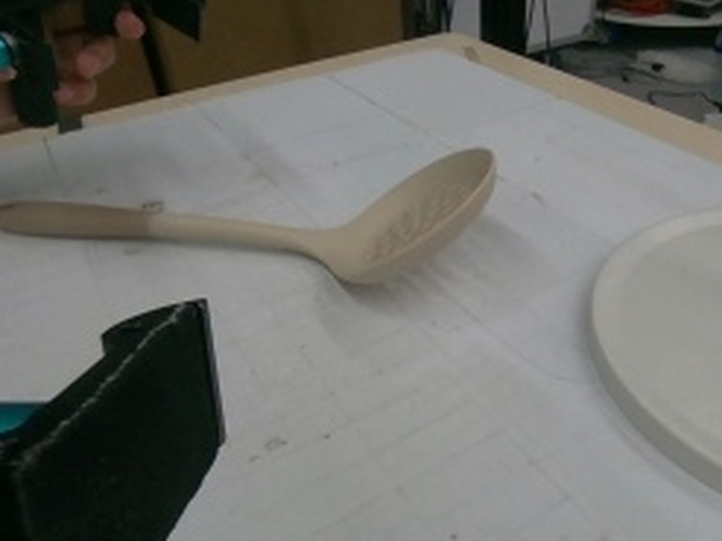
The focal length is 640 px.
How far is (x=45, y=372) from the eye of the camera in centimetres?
31.7

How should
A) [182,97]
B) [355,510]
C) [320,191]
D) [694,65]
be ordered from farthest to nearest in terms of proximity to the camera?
[694,65]
[182,97]
[320,191]
[355,510]

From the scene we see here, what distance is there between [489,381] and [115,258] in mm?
242

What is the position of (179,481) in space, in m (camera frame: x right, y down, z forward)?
(-0.022, 0.026, 0.082)

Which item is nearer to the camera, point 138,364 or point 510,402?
point 138,364

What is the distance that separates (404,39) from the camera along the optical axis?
6.809 feet

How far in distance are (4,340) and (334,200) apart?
199 millimetres

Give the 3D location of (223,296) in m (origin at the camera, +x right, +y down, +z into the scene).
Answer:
(-0.072, 0.014, 0.351)

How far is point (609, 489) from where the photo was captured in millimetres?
219

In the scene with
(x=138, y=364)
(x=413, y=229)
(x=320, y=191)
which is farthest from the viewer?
(x=320, y=191)

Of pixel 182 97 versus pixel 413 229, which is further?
pixel 182 97

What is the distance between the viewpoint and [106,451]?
68 mm

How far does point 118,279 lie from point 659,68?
2481 millimetres

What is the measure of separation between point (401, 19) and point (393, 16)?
3.4 centimetres

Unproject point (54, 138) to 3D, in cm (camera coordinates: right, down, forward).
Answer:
(-25.2, -10.9, 56.9)

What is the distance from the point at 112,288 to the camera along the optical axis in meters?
0.372

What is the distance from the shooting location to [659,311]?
27.6 cm

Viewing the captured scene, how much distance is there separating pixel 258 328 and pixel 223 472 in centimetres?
8.7

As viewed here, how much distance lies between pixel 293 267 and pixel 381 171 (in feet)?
0.401

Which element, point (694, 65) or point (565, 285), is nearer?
point (565, 285)

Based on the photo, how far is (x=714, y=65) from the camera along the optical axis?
7.588 feet

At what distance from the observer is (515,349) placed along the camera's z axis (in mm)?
287

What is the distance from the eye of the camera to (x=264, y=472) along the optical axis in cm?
25.0
